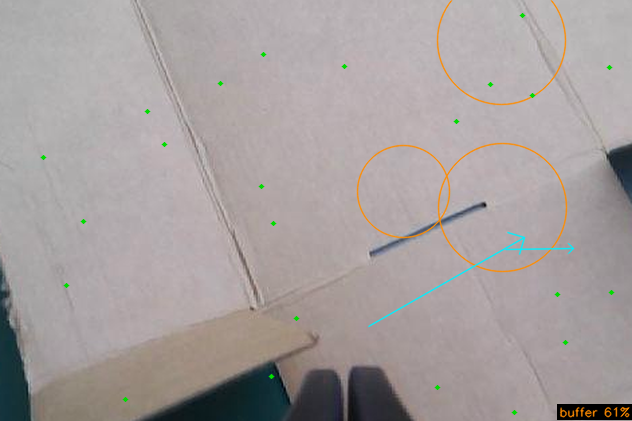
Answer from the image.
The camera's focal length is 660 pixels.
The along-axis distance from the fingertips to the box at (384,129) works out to twenty-two centimetres.
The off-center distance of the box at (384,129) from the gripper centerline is two centimetres to the right.
